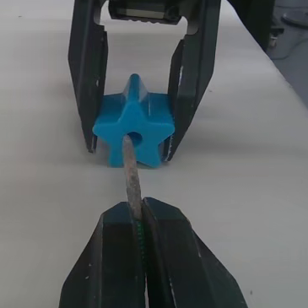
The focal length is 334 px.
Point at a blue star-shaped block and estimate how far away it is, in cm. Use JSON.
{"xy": [132, 131], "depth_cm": 13.8}
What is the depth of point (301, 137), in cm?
16.7
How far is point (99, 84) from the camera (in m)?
0.142
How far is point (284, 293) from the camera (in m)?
0.104
